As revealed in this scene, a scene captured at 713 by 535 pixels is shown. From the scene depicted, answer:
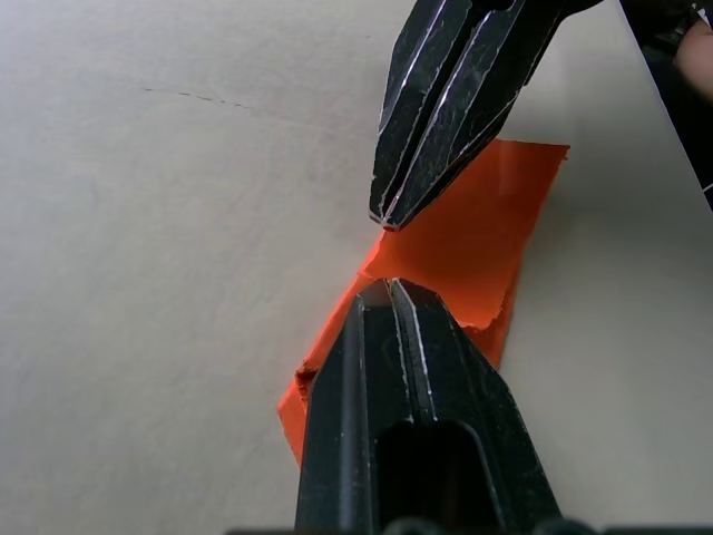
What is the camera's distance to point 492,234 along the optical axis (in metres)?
0.125

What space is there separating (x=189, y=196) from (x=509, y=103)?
82mm

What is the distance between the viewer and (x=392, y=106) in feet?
0.339

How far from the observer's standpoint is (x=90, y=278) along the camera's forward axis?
3.86 inches

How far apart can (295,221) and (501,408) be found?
0.240ft

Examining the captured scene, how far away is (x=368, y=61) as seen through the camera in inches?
6.57

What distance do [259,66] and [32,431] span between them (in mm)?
128

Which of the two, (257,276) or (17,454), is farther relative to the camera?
(257,276)

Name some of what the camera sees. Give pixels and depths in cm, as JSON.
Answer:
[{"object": "strip", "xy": [479, 244], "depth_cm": 12.1}]

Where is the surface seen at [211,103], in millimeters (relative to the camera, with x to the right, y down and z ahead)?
(-47, -52, 139)

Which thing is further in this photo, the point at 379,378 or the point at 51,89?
the point at 51,89

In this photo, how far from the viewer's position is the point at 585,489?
0.091 meters

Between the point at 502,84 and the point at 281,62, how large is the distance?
3.71 inches

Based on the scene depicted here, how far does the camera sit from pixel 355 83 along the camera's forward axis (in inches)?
6.22

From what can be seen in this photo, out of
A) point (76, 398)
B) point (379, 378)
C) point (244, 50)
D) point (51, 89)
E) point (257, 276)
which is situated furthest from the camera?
point (244, 50)

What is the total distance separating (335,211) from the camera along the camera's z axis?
121 mm

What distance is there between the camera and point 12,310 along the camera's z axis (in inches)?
3.58

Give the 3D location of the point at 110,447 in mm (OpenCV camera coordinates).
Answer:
(-45, 33, 79)
